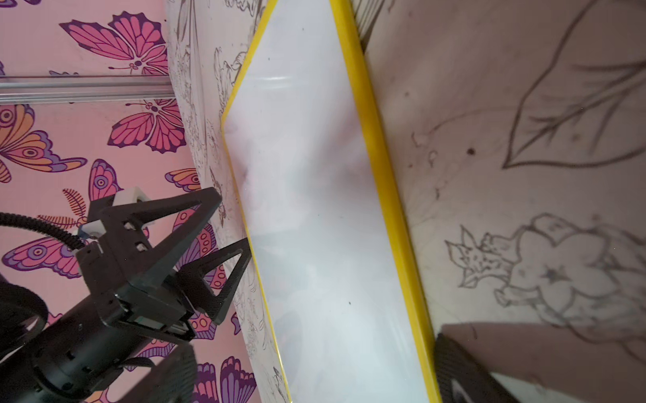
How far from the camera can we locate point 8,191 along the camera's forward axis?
44.8 cm

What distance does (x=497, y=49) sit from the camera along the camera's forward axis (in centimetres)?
6.5

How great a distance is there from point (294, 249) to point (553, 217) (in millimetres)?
150

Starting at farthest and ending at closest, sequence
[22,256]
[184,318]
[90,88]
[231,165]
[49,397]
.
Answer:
1. [90,88]
2. [22,256]
3. [231,165]
4. [184,318]
5. [49,397]

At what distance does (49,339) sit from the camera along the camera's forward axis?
178 millimetres

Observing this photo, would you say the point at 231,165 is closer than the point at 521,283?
No

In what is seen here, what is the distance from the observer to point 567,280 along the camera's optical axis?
0.207 feet

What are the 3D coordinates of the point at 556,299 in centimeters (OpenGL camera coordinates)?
(5.6, -2.2, -6.6)

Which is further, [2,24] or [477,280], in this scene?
[2,24]

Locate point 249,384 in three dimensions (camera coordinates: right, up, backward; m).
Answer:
(-0.153, -0.353, -0.542)

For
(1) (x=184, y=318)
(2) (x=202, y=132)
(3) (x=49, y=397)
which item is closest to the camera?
(3) (x=49, y=397)

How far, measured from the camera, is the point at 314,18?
11.9 centimetres

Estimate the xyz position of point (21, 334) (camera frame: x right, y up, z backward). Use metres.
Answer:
(-0.213, -0.088, -0.181)

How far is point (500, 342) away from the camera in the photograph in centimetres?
7.9

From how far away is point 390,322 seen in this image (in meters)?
0.118

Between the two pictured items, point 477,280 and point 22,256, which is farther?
point 22,256

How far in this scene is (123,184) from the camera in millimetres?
528

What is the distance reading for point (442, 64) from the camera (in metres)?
0.077

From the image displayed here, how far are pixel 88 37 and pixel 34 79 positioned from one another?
5.59 inches

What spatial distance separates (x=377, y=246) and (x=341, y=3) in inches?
3.51

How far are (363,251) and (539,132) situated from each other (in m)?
0.077

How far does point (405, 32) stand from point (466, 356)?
95mm

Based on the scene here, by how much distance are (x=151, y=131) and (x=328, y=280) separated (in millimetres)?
595
